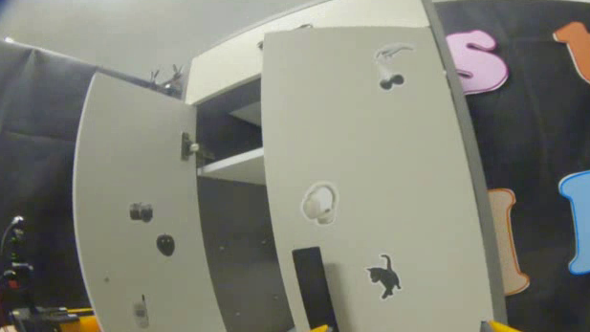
**From the viewpoint of this shot, is point column 579, row 159 under 30 centimeters away? (yes/no)**
No

**Estimate the camera's range to point column 583, row 175. (in centimetres) A rough figure will do. Just the number.**
52

**Is point column 519, row 36 more in the foreground than point column 188, row 38? (yes/no)**
Yes

**Any idea how far point column 188, row 38 is from point column 583, row 175, in centimetres? A rough figure will do. Just the number.**
242

**Estimate depth: point column 336, row 84. (in centimetres) A rough figure will do. Just the number.**
39

**How far from the camera would you say point column 500, row 116 is, in centimetres? A rough figure will do. Just the number.**
66

